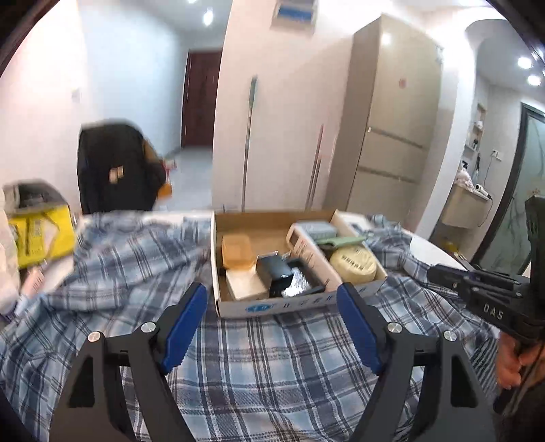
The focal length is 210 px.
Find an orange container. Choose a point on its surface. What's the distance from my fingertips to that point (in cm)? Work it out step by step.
Where the fingertips would meet: pixel (272, 284), depth ≈ 13.1 cm
Orange container: pixel (237, 252), depth ≈ 27.4 cm
Forward = object depth − fingertip depth = 27.4 − 13.1 = 14.3 cm
Right of the fingertips ≈ -4.7 cm
Down from the fingertips ≈ -0.5 cm
Total distance = √(forward² + right² + down²) = √(14.3² + (-4.7)² + (-0.5)²) = 15.1 cm
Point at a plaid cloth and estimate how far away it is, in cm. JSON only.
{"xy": [259, 360], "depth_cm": 19.0}
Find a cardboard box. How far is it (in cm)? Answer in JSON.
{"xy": [300, 303], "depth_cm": 24.0}
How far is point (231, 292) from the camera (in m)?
0.25
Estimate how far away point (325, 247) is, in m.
0.30
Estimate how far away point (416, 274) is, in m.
0.31
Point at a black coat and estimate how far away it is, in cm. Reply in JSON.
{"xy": [116, 167], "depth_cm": 97.9}
